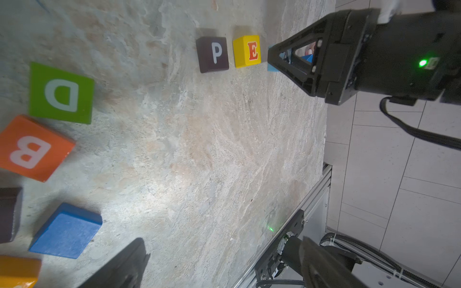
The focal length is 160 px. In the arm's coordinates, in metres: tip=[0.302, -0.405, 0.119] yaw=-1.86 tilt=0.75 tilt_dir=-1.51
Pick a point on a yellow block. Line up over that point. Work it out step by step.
Yellow block: at (247, 49)
Going straight down, the gripper lands at: (159, 184)
Error right in the image: about 0.100 m
Error up in the image: about 0.134 m
Image right, in the arm's axes = (cos(yaw), sin(yaw)) = (cos(-1.86), sin(-1.86)) = (-0.285, -0.958)
Image up, in the arm's axes = (-sin(yaw), cos(yaw)) = (0.958, -0.285)
Move = error right * image right + error up * image up = 0.100 * (-0.285, -0.958) + 0.134 * (0.958, -0.285) = (0.100, -0.134) m
Target = tip + move = (0.302, -0.405) + (0.100, -0.134) = (0.402, -0.539) m
Length of the move = sqrt(0.100^2 + (-0.134)^2) = 0.167 m
Lined up before the move (within 0.02 m)? 0.167 >= 0.02, so no
